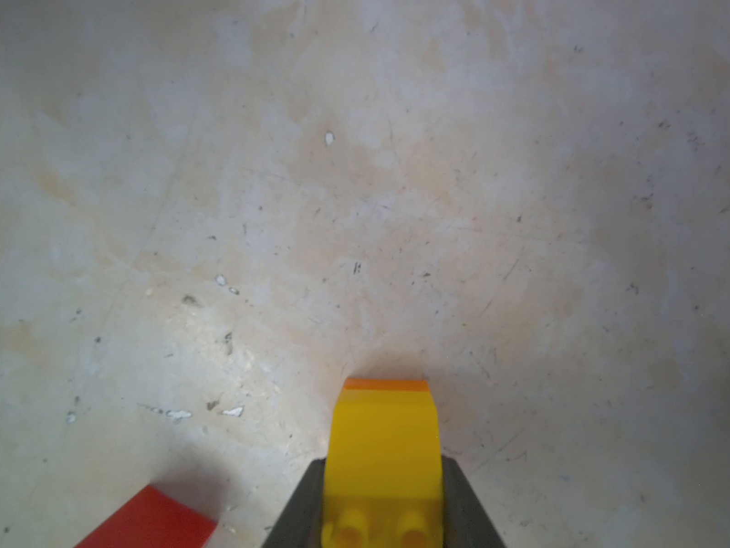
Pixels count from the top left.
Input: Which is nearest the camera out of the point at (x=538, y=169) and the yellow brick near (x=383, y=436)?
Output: the yellow brick near (x=383, y=436)
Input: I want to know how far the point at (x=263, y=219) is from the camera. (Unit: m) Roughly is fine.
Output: 0.12 metres
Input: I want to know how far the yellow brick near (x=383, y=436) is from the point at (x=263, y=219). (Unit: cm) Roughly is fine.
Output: 8 centimetres
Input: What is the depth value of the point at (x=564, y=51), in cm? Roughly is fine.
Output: 10 centimetres
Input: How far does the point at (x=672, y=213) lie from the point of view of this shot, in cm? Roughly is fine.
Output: 10 centimetres
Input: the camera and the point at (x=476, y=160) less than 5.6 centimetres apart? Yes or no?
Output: no
